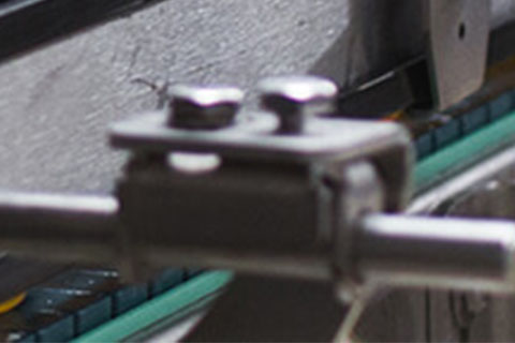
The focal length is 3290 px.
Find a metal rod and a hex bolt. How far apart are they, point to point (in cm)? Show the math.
Metal rod: pixel (9, 222), depth ≈ 75.5 cm
Hex bolt: pixel (296, 100), depth ≈ 72.7 cm
Gap across the image ≈ 7.0 cm
Depth gap = 75.5 - 72.7 = 2.8 cm
Total distance = √(gap across the image² + depth gap²) = √(7.0² + 2.8²) = 7.5 cm
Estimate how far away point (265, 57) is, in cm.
91.3
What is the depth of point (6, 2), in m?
0.820
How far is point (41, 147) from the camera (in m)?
0.834
